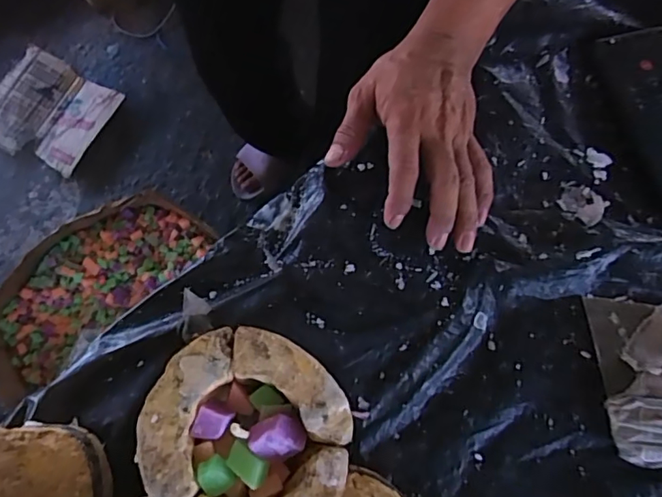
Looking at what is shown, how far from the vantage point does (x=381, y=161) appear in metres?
0.420

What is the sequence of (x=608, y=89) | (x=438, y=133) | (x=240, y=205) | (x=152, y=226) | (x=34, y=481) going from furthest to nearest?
(x=240, y=205) > (x=152, y=226) > (x=608, y=89) > (x=438, y=133) > (x=34, y=481)

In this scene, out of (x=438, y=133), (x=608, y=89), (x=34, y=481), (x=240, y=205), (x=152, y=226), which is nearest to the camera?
(x=34, y=481)

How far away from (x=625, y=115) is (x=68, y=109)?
115.8 centimetres

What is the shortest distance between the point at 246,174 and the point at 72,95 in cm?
49.0

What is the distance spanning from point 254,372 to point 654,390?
28.5cm

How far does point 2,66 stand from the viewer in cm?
121.6

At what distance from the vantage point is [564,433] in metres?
0.377

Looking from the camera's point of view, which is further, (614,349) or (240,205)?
(240,205)

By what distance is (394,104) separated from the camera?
38.1 cm

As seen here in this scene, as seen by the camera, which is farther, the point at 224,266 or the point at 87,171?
the point at 87,171

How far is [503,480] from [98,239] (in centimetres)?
80.9

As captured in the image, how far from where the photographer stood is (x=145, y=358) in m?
0.371

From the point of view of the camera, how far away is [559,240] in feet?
1.325

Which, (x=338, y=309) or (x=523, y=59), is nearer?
(x=338, y=309)

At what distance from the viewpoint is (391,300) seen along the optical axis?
39.5 cm

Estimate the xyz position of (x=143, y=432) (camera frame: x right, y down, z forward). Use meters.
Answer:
(-0.083, 0.080, 0.223)

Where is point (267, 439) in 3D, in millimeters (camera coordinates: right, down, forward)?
(-29, 83, 227)

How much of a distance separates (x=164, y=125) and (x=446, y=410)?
1.029 metres

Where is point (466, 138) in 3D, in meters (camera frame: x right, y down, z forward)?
(0.100, -0.084, 0.398)

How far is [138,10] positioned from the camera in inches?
49.82

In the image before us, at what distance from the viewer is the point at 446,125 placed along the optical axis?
380 mm

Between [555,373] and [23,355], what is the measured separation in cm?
87.9
